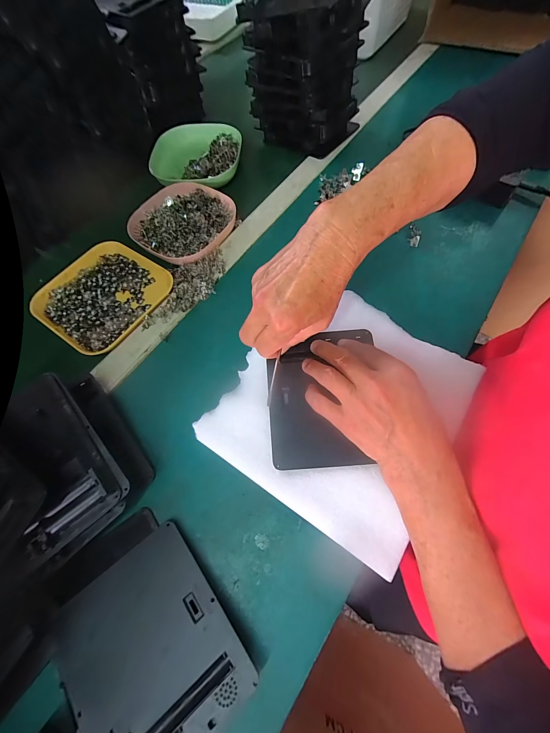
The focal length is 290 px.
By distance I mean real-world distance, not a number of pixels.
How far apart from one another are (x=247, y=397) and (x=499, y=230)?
1.342 feet

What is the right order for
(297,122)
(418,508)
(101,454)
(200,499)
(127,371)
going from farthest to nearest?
1. (297,122)
2. (127,371)
3. (200,499)
4. (101,454)
5. (418,508)

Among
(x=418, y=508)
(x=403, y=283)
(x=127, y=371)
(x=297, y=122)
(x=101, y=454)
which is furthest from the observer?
(x=297, y=122)

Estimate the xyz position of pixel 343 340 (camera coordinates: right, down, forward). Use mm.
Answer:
(70, -26, 299)

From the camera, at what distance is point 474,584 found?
0.636ft

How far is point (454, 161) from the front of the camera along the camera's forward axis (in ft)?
0.720

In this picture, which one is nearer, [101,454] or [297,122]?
[101,454]

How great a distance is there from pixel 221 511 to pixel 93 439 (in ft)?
0.424

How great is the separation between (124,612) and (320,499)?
0.181m

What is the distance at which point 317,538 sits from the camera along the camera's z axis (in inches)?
9.91

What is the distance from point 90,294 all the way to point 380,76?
76.5 centimetres

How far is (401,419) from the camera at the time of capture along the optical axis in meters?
0.226

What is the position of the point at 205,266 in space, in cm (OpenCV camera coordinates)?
(-9.2, -13.3, 38.8)

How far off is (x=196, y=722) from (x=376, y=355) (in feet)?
0.965

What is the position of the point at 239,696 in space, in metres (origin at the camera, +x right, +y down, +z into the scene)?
(-0.025, 0.227, 0.198)

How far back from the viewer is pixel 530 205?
410mm

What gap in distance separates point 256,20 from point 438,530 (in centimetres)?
60.2

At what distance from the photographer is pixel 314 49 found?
14.70 inches

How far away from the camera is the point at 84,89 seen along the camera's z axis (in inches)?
15.24

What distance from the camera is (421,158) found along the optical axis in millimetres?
222

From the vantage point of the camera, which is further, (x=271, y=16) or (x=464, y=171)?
(x=271, y=16)

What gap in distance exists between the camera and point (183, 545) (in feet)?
0.825

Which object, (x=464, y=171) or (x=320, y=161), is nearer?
(x=464, y=171)
